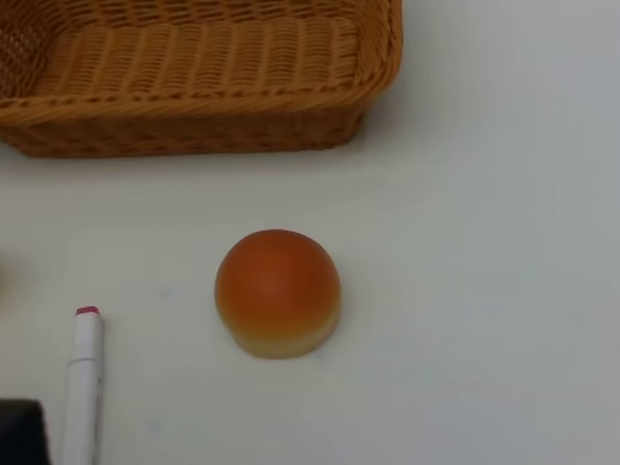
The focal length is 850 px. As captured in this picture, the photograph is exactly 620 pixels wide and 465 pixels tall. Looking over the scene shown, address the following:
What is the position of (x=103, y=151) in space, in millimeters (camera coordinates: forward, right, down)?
(545, -129, -51)

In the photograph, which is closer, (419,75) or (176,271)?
(176,271)

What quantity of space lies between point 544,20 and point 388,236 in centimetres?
23.0

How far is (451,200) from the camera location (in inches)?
19.85

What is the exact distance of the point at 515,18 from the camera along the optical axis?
24.10 inches

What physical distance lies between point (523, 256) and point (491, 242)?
0.020 m

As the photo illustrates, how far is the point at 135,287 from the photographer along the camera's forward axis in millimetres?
486

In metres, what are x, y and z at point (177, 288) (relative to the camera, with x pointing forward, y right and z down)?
(0.482, -0.074, 0.031)

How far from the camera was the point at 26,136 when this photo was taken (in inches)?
20.84

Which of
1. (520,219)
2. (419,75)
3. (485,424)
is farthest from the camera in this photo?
(419,75)

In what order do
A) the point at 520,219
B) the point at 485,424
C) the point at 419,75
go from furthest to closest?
the point at 419,75 → the point at 520,219 → the point at 485,424

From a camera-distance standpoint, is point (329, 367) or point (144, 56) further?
point (144, 56)

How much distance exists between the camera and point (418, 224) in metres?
0.495

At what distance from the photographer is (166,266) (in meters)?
0.494

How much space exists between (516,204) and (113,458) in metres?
0.260

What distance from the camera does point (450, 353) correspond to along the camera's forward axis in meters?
0.435

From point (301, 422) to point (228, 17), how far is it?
1.148 ft

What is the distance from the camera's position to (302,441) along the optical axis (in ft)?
1.355

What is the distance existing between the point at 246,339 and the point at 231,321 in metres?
0.012

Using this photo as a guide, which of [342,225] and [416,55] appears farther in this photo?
[416,55]

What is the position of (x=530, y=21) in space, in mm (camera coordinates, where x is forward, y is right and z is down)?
(608, 158, -151)

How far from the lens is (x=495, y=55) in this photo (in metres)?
0.588

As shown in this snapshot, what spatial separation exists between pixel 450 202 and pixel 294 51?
0.190 metres
